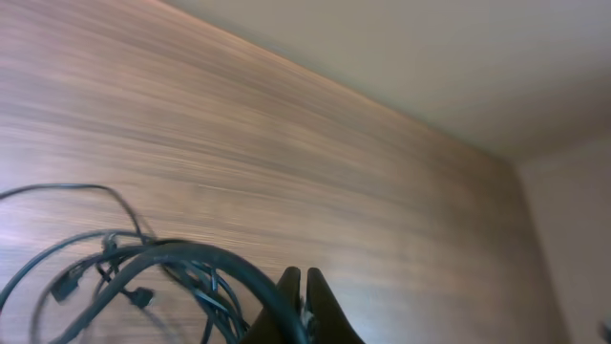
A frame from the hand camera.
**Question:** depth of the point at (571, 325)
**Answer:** The camera is 30.2 inches from the point at (571, 325).

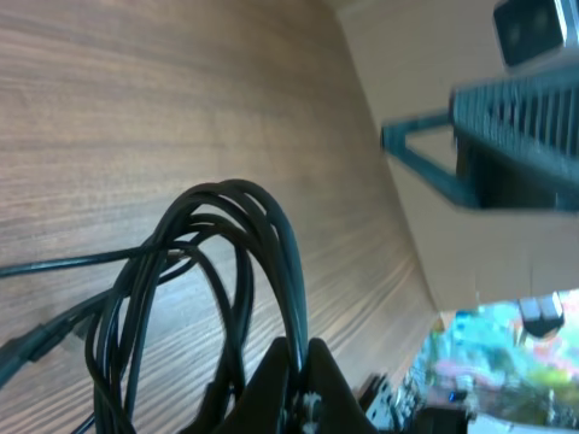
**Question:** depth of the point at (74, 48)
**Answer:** The camera is 14.2 inches from the point at (74, 48).

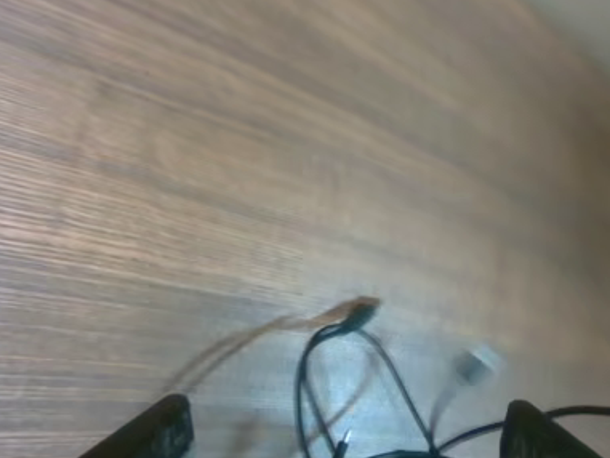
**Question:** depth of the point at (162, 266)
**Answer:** The camera is 12.0 inches from the point at (162, 266).

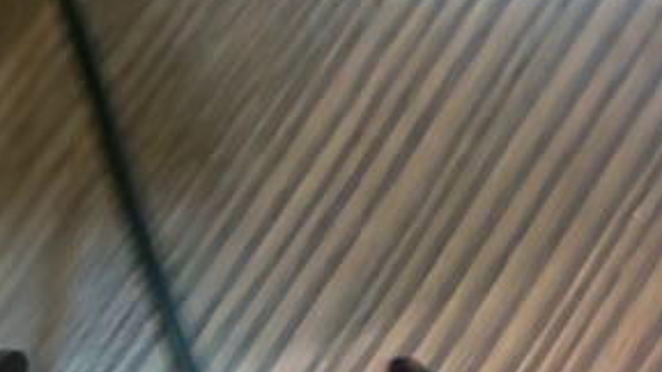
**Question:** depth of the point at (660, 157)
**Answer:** The camera is 7.0 inches from the point at (660, 157).

